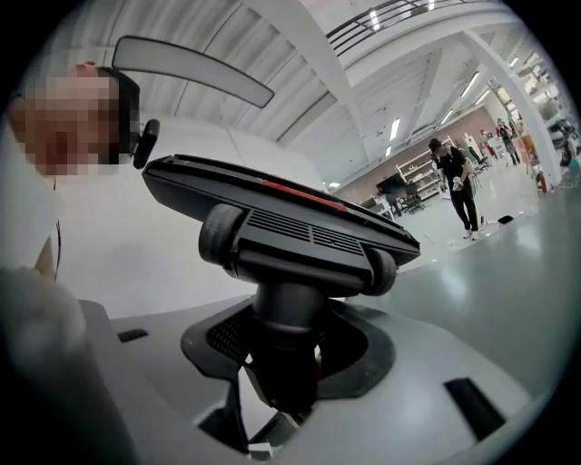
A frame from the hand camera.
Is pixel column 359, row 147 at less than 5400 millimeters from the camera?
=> Yes
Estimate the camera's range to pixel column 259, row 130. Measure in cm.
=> I'd estimate 164.9 centimeters.
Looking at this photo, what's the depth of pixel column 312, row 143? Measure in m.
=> 2.601 meters, roughly.
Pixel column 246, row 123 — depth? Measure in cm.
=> That's 143.6 centimeters.
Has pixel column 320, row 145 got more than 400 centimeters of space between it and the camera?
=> No
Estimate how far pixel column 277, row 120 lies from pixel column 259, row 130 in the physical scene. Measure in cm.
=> I get 29.1 centimeters.
